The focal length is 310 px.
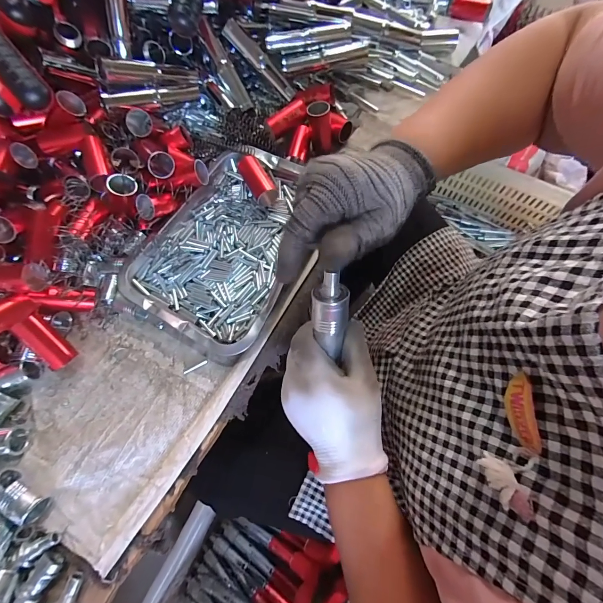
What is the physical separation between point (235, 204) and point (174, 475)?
1.055 ft

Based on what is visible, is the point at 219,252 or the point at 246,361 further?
the point at 219,252

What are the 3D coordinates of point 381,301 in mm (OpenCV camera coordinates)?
(145, 0, 569)

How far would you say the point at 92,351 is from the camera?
36.4 cm

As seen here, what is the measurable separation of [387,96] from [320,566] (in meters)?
0.859

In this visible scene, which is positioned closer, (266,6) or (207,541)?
(266,6)

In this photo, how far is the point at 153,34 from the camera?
47.7 cm

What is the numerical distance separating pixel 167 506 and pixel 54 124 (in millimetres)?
461

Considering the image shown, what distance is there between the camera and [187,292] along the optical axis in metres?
0.372

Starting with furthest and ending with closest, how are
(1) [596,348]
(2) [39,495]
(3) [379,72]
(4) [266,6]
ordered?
(3) [379,72] > (4) [266,6] > (2) [39,495] > (1) [596,348]

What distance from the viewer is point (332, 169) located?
0.199m

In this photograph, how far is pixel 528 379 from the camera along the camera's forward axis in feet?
0.576

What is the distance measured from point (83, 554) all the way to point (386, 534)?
0.891 feet

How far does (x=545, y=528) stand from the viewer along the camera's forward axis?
14.8 cm

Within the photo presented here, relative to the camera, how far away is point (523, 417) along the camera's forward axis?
17.1cm

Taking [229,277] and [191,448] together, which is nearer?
[191,448]

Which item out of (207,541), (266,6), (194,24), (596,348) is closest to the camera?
(596,348)

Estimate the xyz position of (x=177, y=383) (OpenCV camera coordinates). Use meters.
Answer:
(-0.135, 0.090, 0.342)

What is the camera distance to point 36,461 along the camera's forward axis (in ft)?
1.038

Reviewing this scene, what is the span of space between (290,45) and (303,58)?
0.98 inches

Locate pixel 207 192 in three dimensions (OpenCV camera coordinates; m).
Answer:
(-0.127, -0.146, 0.421)

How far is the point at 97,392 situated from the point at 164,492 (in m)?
0.133

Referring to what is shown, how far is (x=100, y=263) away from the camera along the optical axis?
0.375 metres
